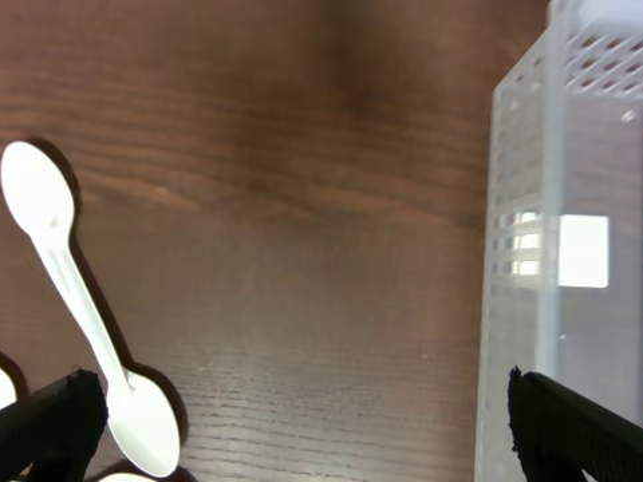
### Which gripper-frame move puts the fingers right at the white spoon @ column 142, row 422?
95mm left, 140mm down and 115mm forward.

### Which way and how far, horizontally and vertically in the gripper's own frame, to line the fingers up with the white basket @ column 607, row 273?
197mm right and 68mm down.

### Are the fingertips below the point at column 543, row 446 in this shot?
No.

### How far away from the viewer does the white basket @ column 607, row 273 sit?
277mm.

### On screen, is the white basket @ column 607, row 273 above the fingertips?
Yes.

